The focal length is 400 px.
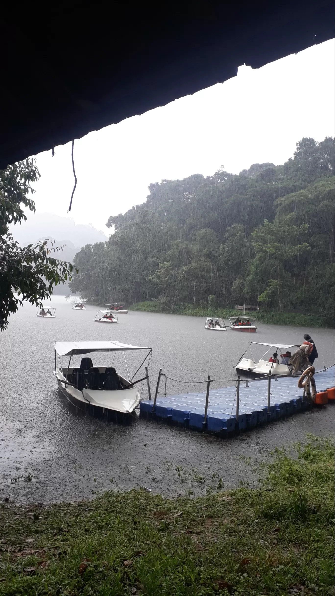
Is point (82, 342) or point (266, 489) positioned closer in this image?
point (266, 489)

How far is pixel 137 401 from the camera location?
7203 mm

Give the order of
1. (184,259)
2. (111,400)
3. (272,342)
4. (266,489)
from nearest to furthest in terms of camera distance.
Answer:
(266,489), (111,400), (184,259), (272,342)

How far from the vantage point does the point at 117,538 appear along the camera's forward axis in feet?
10.0

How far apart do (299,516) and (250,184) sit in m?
9.04

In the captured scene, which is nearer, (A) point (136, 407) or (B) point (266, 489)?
(B) point (266, 489)

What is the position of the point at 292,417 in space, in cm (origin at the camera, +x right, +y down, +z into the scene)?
(263, 250, 838)

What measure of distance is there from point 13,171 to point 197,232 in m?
4.77

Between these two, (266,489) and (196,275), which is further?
(196,275)

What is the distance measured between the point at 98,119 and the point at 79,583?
272cm

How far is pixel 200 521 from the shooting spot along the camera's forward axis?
3.68m

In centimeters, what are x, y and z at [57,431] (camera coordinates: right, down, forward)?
(-165, 200, 598)

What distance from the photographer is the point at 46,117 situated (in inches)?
81.1

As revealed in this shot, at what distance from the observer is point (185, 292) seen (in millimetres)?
8445

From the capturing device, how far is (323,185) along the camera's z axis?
12188mm

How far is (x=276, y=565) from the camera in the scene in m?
2.82

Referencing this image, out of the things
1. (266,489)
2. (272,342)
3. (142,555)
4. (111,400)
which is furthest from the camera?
(272,342)

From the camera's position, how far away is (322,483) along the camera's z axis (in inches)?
179

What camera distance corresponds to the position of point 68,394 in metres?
6.77

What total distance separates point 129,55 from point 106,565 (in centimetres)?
300

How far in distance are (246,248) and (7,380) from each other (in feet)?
20.6

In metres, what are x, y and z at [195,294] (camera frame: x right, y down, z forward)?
(0.60, -0.07, 8.68)

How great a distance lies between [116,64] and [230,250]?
8.03 m
